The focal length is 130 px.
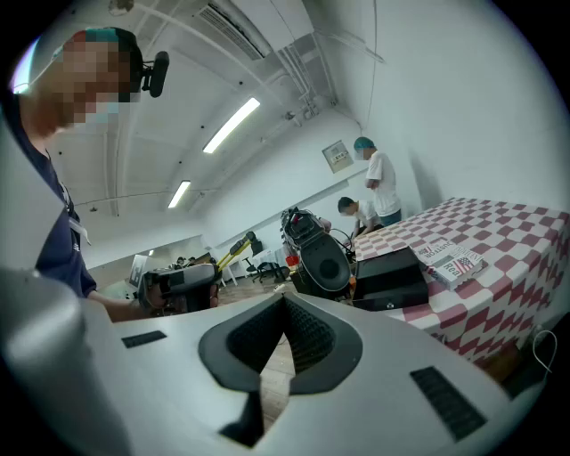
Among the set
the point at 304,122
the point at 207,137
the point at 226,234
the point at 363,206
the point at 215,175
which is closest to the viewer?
the point at 363,206

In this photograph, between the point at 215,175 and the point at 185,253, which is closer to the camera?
the point at 215,175

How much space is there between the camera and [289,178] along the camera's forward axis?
294.5cm

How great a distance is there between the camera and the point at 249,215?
3.62 metres

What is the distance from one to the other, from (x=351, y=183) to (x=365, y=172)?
1.139ft

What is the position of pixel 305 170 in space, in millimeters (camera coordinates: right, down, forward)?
(449, -1226, 2752)

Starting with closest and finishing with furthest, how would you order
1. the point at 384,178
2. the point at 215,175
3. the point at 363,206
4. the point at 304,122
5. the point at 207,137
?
the point at 384,178 → the point at 363,206 → the point at 207,137 → the point at 304,122 → the point at 215,175

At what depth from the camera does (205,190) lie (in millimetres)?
3484

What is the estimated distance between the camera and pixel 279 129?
8.311 feet

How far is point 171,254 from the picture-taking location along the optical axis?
3810 millimetres

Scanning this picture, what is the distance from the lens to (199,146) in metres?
2.28

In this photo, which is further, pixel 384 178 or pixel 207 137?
pixel 207 137

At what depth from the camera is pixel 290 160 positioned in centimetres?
283.3

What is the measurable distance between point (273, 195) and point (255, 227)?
1095mm

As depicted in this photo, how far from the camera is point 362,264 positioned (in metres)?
0.55

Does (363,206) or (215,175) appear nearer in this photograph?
(363,206)

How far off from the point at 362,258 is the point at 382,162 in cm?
94.0

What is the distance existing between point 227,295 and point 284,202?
3043 mm

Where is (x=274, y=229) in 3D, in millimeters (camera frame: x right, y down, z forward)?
(-268, 52, 3460)

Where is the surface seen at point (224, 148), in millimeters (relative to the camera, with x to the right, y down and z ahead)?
(-1357, -1785, 2631)

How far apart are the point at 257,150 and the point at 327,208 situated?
7.131 feet

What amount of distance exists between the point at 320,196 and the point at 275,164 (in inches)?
50.83

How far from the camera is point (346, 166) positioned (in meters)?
2.40
